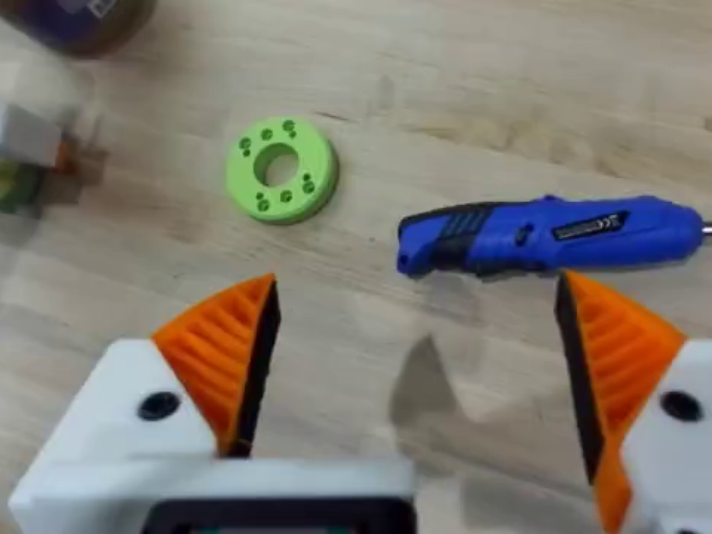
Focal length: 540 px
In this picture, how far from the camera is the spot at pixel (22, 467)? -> about 0.455m
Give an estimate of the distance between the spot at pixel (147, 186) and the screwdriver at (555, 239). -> about 0.343m
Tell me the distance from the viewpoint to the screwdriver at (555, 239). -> about 0.347m
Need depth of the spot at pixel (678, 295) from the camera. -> about 0.357m
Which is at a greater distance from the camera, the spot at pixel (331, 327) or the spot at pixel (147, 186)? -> the spot at pixel (147, 186)
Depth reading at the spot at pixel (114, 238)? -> about 0.482m
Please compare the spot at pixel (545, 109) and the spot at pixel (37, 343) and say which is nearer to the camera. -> the spot at pixel (545, 109)
